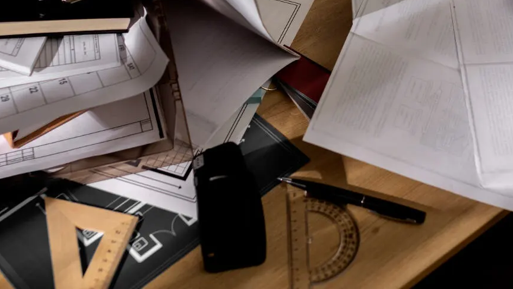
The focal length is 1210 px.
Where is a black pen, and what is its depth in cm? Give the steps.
Position in the image: (357, 201)
Endpoints: (279, 178), (425, 219)
Span in the image = sqrt((425 - 279)**2 + (219 - 178)**2) = 152 px
Physical span ~ 13.9 cm
Distance from the camera = focal length * physical span / span in the image = 1210 * 13.9 / 152 = 110.7 cm
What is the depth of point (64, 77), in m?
1.09
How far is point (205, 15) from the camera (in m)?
1.23
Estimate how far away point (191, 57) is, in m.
1.20
